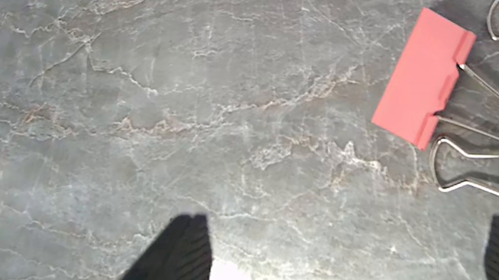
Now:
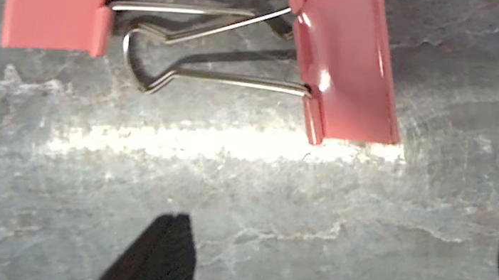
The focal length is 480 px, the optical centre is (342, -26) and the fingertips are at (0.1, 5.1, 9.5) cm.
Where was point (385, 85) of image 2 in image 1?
out of view
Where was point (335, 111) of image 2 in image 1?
out of view
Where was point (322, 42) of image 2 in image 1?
out of view
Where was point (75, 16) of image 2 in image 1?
[416, 117]
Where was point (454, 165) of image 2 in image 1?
out of view
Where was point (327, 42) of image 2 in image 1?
out of view
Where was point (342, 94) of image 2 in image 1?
out of view
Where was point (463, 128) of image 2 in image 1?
out of view
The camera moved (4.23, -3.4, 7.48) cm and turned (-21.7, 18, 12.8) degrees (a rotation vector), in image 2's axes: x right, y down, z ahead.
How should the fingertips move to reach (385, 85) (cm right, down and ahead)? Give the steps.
In image 1: out of view, so can't triangulate
Depth by eye: about 12.7 cm
Right of the camera: about 1.1 cm
Down from the camera: about 2.7 cm
From the fingertips = (right, down, depth) - fingertips = (1.1, 2.7, 12.7) - (0.1, 5.1, 9.5) = (1.0, -2.4, 3.2) cm
Between the fingers? no
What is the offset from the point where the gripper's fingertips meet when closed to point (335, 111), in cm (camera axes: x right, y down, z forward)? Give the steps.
In image 1: out of view, so can't triangulate
Depth by eye: about 13.3 cm
Right of the camera: about -0.2 cm
Down from the camera: about 3.5 cm
From the fingertips = (right, down, depth) - fingertips = (-0.2, 3.5, 13.3) - (0.1, 5.1, 9.5) = (-0.3, -1.6, 3.8) cm
Between the fingers? no
